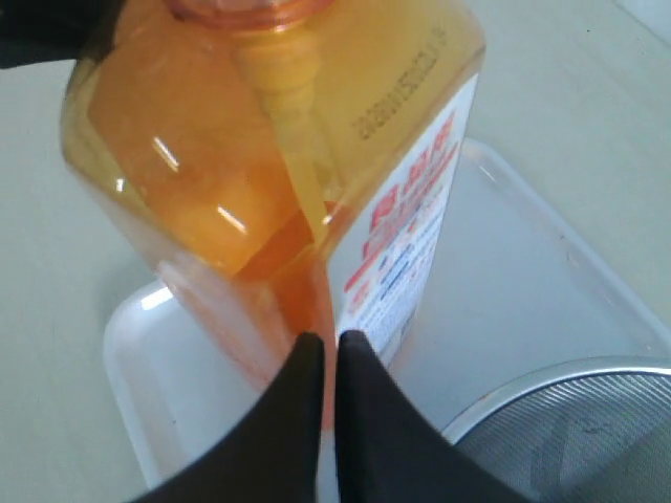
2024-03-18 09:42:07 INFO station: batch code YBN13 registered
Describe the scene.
A translucent orange bottle with a white label printed in red stands over a pale tray on a plain light surface. A round, dark mesh container with a metal rim is at the lower right. Dark gripper fingers reach in from the bottom edge.
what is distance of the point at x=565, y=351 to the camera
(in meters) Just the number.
0.275
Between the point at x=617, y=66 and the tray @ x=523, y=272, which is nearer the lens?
tray @ x=523, y=272
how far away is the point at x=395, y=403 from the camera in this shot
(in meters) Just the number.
0.081
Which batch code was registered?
YBN13
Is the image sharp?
No, it's somewhat blurry
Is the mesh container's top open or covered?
Open
